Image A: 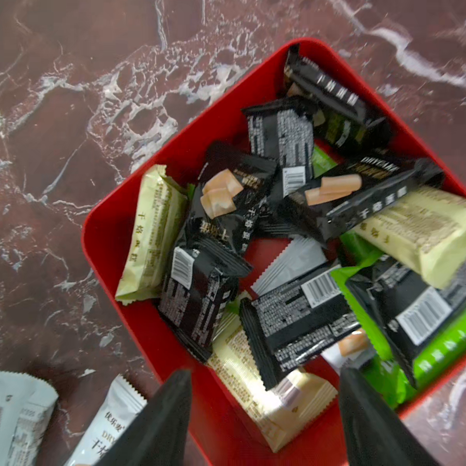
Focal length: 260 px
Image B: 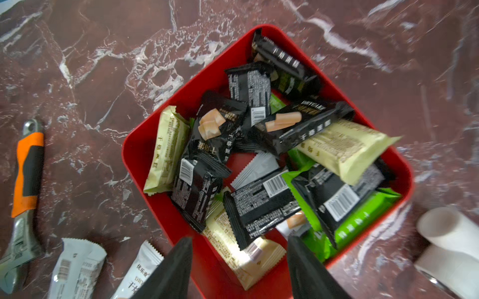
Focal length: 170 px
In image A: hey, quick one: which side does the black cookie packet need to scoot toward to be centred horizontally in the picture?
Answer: left
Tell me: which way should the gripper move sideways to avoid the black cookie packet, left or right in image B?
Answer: left
